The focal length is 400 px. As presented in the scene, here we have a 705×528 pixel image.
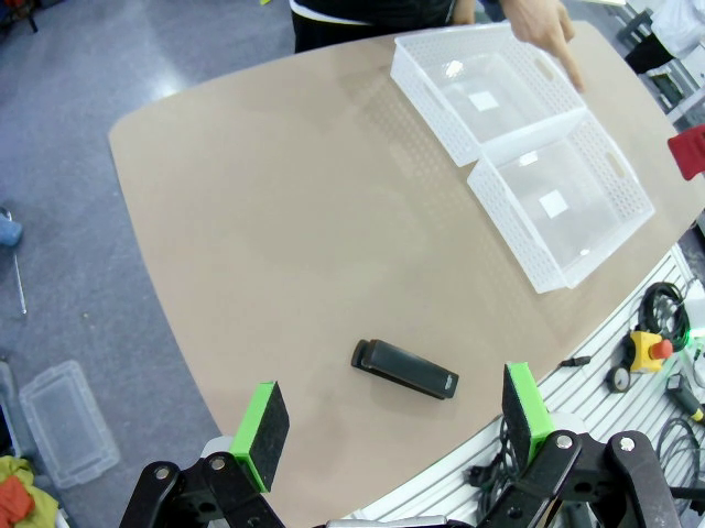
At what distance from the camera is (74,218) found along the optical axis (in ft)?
4.373

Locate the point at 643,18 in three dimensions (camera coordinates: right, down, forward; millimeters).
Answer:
(2322, -2023, 2099)

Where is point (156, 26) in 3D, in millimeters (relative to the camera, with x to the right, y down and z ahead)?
(-1050, -1303, 1672)

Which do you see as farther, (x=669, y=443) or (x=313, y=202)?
(x=669, y=443)

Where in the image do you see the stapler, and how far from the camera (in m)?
(404,371), 0.411 m

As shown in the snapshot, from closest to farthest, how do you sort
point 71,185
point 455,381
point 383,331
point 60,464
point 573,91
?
point 455,381, point 383,331, point 573,91, point 60,464, point 71,185

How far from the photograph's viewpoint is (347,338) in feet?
1.493

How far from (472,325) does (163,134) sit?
484mm

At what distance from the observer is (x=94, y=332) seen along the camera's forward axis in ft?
4.032

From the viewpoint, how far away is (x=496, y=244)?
0.533 metres

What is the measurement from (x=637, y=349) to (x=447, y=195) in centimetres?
52.0

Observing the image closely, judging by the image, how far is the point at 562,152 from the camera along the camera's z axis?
2.032 feet

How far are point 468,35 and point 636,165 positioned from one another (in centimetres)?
44.4

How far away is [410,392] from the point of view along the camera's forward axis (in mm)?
449

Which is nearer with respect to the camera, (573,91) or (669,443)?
(573,91)

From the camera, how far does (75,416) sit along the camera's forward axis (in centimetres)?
111.2

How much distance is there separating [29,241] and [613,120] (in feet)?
6.563

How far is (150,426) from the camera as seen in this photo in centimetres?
117.5
